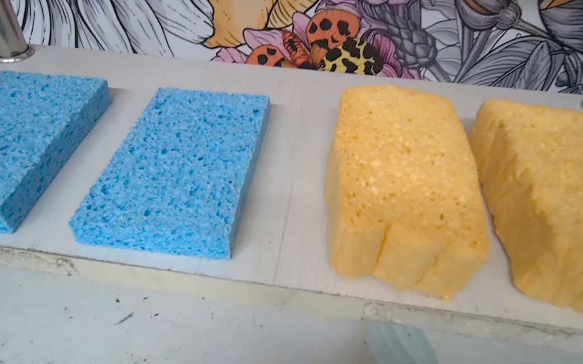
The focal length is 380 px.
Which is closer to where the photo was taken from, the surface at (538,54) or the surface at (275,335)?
The surface at (275,335).

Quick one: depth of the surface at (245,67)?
Around 31.1cm.

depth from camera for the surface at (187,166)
Around 19.9cm.

